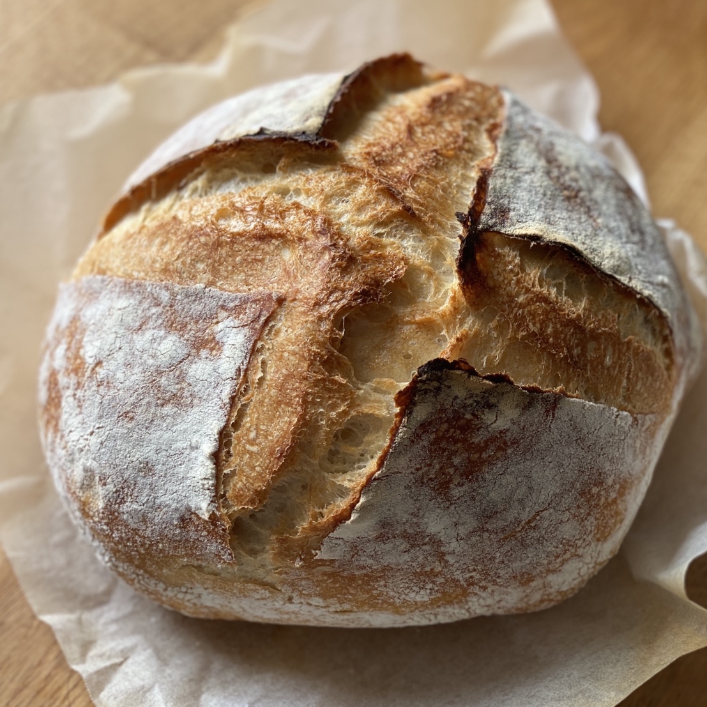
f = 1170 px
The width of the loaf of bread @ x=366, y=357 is 225mm.
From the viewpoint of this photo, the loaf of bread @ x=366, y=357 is 393mm away.
